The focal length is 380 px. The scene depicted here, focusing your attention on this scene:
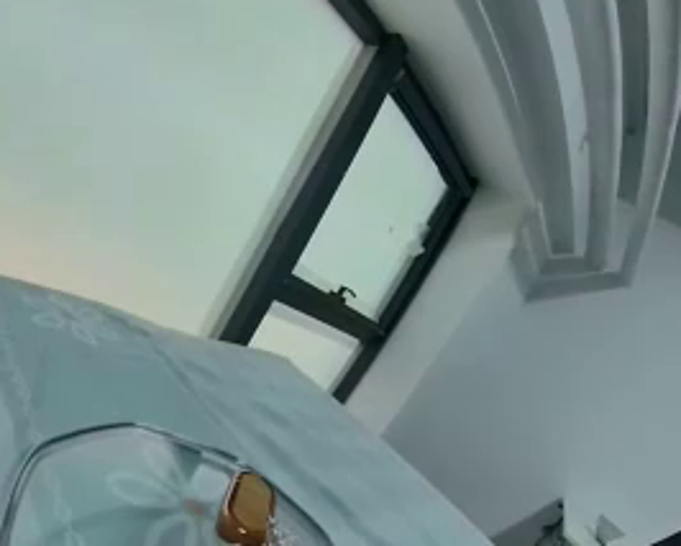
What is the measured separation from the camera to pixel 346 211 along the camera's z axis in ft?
4.981

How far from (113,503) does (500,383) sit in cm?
253.2

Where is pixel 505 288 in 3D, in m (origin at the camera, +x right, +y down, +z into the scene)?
(0.879, 0.057, 2.201)

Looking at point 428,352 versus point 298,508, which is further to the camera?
point 428,352

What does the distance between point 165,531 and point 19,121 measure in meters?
0.881

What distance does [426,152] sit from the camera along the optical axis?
1750 mm

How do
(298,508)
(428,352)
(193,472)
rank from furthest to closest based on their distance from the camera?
(428,352) → (298,508) → (193,472)

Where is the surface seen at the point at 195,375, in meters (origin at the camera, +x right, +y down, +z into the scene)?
(-0.217, 0.155, 0.558)

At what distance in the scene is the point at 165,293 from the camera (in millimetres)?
1079

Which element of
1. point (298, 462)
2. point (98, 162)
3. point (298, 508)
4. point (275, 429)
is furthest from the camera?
point (98, 162)

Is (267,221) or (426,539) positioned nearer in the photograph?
(426,539)

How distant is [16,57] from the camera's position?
0.609 meters

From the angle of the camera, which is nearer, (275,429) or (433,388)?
(275,429)

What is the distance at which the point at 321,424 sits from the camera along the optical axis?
0.702 metres

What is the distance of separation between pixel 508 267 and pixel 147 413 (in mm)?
1987

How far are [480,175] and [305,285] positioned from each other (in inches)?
41.80

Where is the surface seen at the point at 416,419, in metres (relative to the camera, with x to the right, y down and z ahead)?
(0.431, 0.745, 2.067)

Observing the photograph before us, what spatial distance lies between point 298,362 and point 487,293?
3.126 ft

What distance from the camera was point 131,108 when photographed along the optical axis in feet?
2.764

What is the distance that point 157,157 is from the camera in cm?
93.2

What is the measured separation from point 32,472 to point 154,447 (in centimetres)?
14.1

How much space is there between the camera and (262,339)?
1.430 meters

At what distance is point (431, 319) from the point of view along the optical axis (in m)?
1.928
